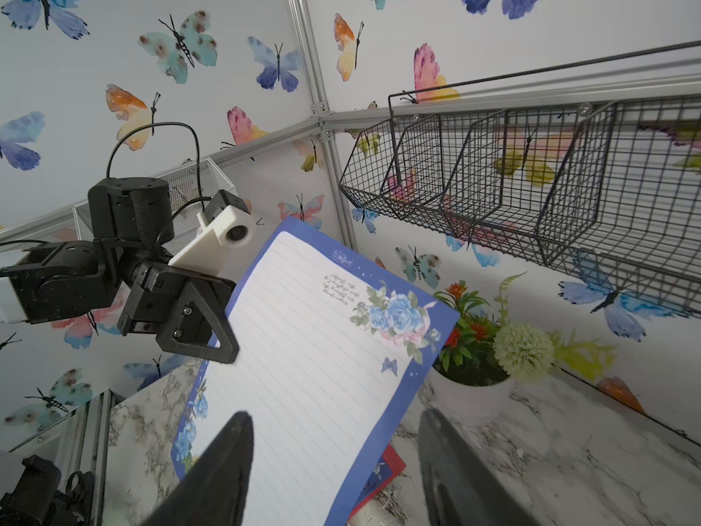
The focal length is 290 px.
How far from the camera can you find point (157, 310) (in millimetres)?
238

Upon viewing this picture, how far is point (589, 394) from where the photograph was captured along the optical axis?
489mm

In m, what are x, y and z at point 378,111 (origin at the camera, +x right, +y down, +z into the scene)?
(0.052, -0.276, 0.581)

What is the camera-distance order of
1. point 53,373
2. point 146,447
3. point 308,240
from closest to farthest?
point 308,240 → point 146,447 → point 53,373

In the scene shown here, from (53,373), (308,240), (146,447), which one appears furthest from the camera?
(53,373)

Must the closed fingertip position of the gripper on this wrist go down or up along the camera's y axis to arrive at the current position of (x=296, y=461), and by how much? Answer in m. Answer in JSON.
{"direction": "down", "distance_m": 0.066}

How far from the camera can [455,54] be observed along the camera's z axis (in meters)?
0.451

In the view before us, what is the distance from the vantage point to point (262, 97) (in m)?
0.688

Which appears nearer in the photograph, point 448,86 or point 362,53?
point 448,86

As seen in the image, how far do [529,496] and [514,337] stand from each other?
0.629ft

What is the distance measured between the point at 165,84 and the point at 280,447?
686 mm

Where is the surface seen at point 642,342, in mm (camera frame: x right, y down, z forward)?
(390, 100, 427)

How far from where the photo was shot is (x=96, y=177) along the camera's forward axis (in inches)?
21.62

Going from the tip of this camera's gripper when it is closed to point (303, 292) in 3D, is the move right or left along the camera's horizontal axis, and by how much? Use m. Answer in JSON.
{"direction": "left", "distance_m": 0.028}

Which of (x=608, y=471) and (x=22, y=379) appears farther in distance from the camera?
(x=22, y=379)

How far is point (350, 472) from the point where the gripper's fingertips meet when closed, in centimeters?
9.8

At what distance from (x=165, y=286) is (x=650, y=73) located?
1.612ft

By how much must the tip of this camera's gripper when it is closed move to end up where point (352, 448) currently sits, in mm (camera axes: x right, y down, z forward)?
(7, 51, 78)

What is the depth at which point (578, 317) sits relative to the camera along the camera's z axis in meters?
0.483

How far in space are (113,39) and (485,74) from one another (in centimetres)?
65.2

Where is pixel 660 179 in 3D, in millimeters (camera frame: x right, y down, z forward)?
(321, -81, 332)

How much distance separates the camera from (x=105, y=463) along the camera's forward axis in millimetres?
520

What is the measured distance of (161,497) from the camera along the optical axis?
1.486 feet

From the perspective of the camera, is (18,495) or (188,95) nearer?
(18,495)

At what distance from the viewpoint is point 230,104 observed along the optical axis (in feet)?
2.142

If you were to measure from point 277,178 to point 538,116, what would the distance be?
1.896 feet
